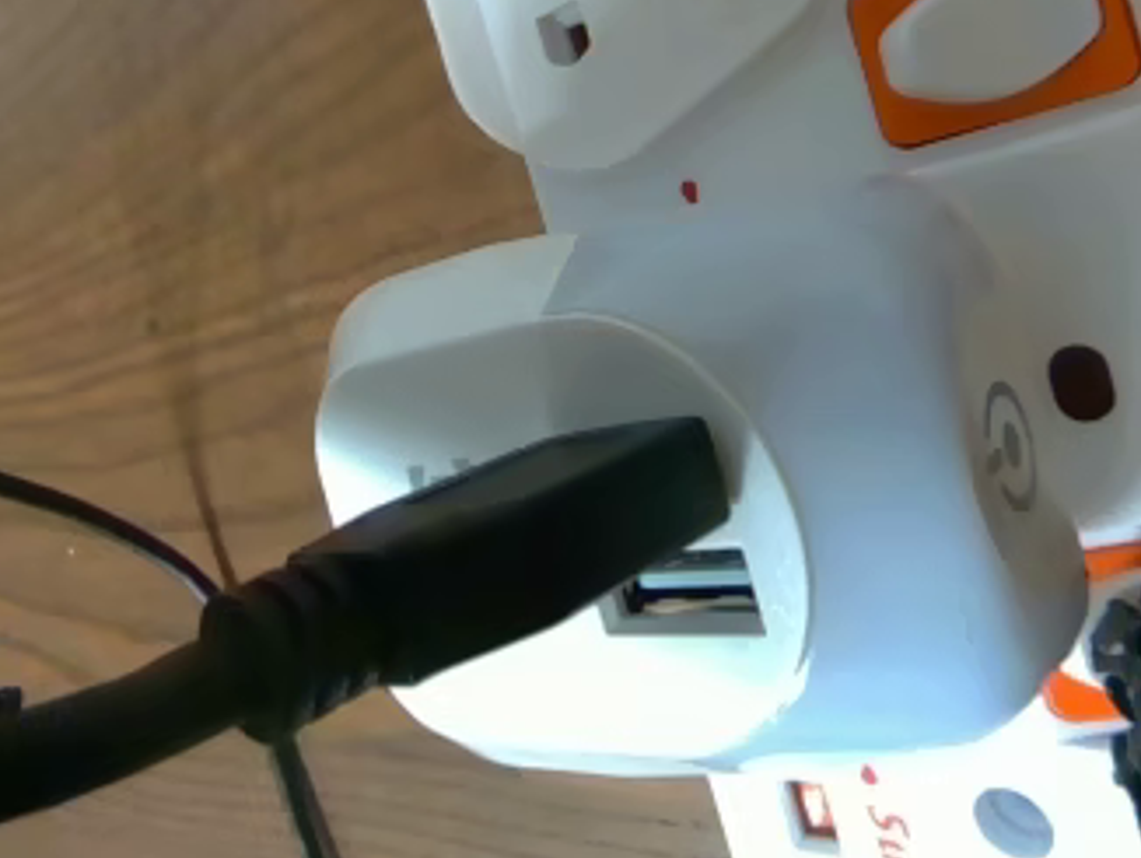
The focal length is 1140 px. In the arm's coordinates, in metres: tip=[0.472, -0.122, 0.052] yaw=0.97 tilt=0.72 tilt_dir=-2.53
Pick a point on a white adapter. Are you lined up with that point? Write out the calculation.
White adapter: at (799, 323)
Going straight down, the gripper lands at: (543, 685)
Gap right in the picture ≈ 0.021 m
Gap up in the picture ≈ 0.035 m
Picture right, in the arm's axes = (cos(yaw), sin(yaw)) = (cos(0.97), sin(0.97)) = (0.565, 0.825)
Picture up, in the arm's axes = (-sin(yaw), cos(yaw)) = (-0.825, 0.565)
Move = gap right * picture right + gap up * picture up = 0.021 * (0.565, 0.825) + 0.035 * (-0.825, 0.565) = (-0.017, 0.037) m
Goal = tip + move = (0.472, -0.122) + (-0.017, 0.037) = (0.455, -0.085) m
Length of the move = sqrt((-0.017)^2 + 0.037^2) = 0.041 m
Lined up (within 0.02 m)? 0.041 >= 0.02, so no
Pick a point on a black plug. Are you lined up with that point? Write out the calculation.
Black plug: at (491, 555)
Going straight down, the gripper lands at: (543, 685)
Gap right in the picture ≈ 0.015 m, ignoring height (the point only appears left of the landing spot because of the viewpoint)
Gap up in the picture ≈ 0.025 m
Picture right, in the arm's axes = (cos(yaw), sin(yaw)) = (cos(0.97), sin(0.97)) = (0.565, 0.825)
Picture up, in the arm's axes = (-sin(yaw), cos(yaw)) = (-0.825, 0.565)
Move = gap right * picture right + gap up * picture up = 0.015 * (0.565, 0.825) + 0.025 * (-0.825, 0.565) = (-0.012, 0.026) m
Goal = tip + move = (0.472, -0.122) + (-0.012, 0.026) = (0.460, -0.096) m
Length of the move = sqrt((-0.012)^2 + 0.026^2) = 0.029 m
Lined up (within 0.02 m)? 0.029 >= 0.02, so no
